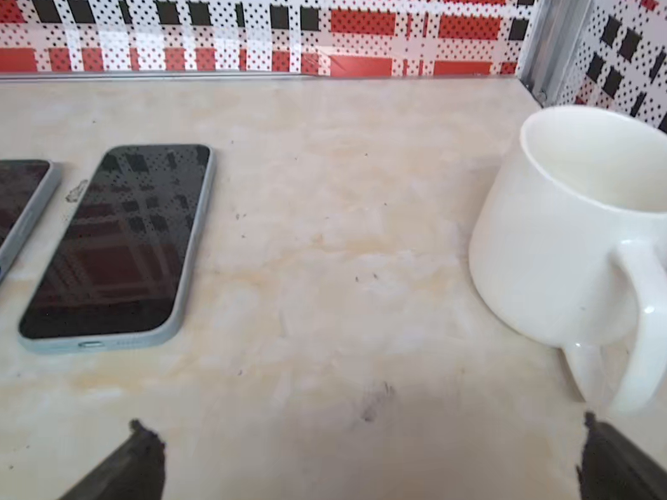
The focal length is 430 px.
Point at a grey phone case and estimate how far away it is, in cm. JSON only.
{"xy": [123, 341], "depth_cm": 20.3}
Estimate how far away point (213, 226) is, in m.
0.27
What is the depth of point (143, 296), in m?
0.22
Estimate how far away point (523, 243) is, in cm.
19.8
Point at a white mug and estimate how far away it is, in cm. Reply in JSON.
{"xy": [598, 171], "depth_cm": 23.2}
